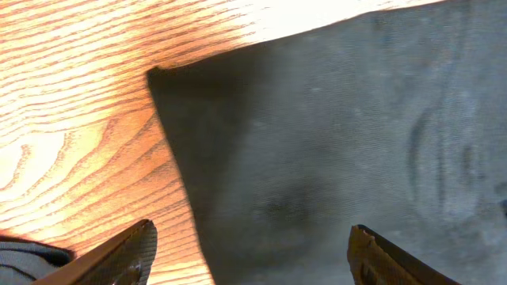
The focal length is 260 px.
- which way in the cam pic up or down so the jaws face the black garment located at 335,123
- Up.
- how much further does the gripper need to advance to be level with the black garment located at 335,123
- 8.4 centimetres.
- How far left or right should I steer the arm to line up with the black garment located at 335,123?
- 5.3 centimetres to the right.
